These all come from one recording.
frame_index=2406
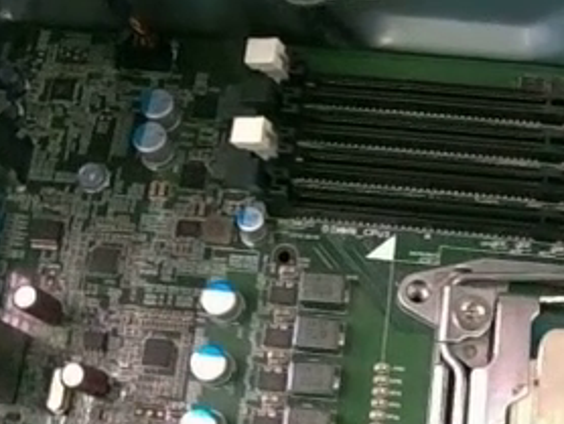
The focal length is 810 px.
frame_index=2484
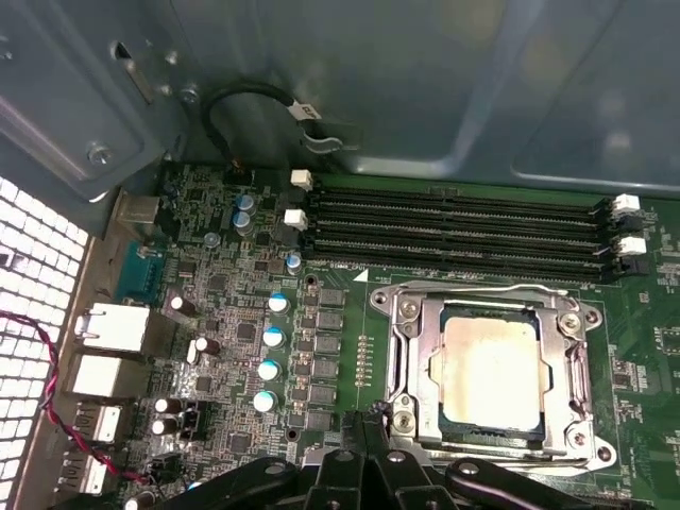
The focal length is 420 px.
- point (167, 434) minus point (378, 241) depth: -1.3 inches
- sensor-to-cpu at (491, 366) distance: 6.8 inches
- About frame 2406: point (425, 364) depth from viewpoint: 7.1 inches
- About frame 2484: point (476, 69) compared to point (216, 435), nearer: point (476, 69)
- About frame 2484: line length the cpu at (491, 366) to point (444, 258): 2.0 inches
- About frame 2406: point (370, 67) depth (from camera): 8.2 inches
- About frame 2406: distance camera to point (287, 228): 7.7 inches
